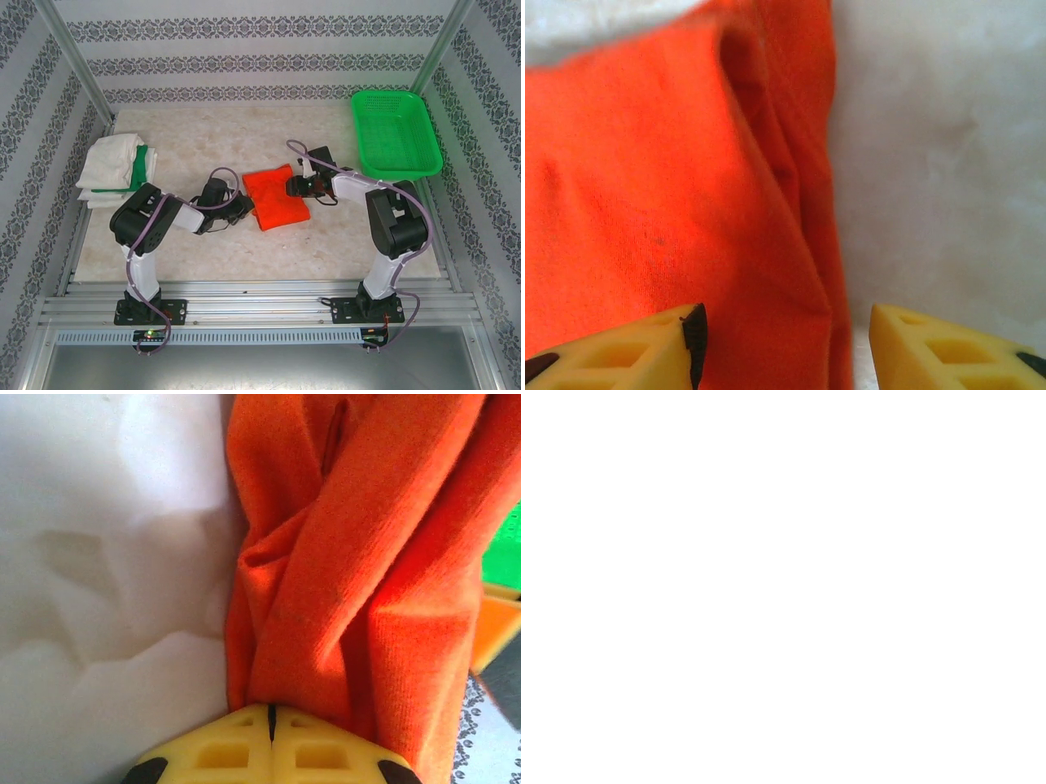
- Which direction and how far sideways to align the fingertips with the orange shirt near x=361, y=562 (cm)? Positive means left.
= -1.5
- Along the hand's up/down axis, how far is the orange shirt near x=361, y=562 from the gripper's pointing line (cm)? Count down as positive.
= -5.2
